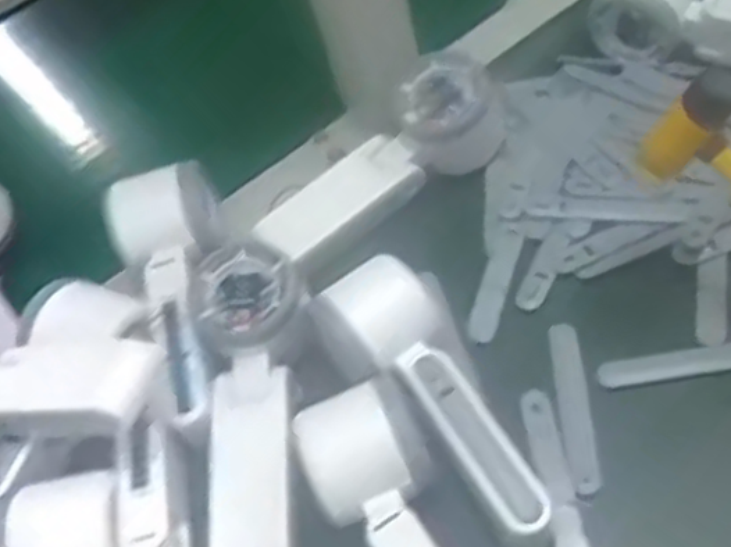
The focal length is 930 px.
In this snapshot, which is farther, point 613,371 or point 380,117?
point 380,117

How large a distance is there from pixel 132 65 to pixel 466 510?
2.245 ft

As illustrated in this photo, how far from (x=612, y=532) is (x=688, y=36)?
0.312 metres

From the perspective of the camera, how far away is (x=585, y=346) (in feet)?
1.578

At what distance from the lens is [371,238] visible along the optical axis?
1.744 ft

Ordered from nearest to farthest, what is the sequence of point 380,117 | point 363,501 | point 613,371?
point 363,501
point 613,371
point 380,117

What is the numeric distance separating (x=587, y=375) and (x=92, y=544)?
0.250 meters

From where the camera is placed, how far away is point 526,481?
41.3 centimetres

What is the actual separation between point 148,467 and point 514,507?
0.565 feet

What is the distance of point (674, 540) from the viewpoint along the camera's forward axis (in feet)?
1.386

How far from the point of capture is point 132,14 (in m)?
0.929

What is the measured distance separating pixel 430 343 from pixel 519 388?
53 millimetres

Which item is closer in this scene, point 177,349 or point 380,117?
point 177,349

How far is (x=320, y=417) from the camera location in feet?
1.442

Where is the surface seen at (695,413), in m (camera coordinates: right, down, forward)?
(0.166, 0.070, 0.456)

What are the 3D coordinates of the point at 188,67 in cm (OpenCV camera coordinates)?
(-17.8, -20.9, 96.3)

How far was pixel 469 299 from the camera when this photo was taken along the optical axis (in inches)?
20.16

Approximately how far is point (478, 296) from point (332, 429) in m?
0.124

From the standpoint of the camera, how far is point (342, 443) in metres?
0.434

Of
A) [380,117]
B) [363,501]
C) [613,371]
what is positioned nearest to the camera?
[363,501]

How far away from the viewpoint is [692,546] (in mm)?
419

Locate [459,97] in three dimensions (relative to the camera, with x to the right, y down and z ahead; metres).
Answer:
(0.054, -0.100, 0.530)

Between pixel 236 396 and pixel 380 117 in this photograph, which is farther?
pixel 380 117
